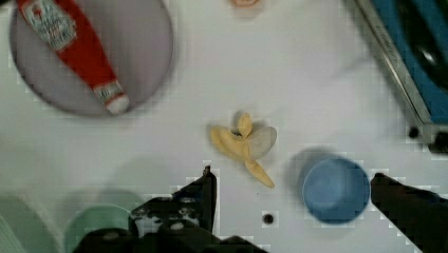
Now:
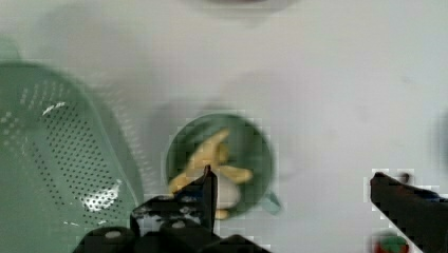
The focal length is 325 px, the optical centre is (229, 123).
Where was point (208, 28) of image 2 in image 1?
out of view
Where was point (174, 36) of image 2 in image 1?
out of view
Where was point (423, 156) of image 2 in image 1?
out of view
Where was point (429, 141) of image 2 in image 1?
out of view
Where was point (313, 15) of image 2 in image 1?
out of view
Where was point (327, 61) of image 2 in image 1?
out of view
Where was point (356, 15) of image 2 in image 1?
out of view
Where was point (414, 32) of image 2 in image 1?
out of view
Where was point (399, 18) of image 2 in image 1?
out of view
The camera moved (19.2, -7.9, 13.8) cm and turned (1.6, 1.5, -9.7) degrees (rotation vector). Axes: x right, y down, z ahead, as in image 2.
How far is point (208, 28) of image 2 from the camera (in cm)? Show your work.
Same point in image 1: out of view, so can't triangulate
Depth by eye ≈ 39.9 cm
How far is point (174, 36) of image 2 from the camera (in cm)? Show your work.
Same point in image 1: out of view, so can't triangulate
Depth by eye ≈ 39.8 cm
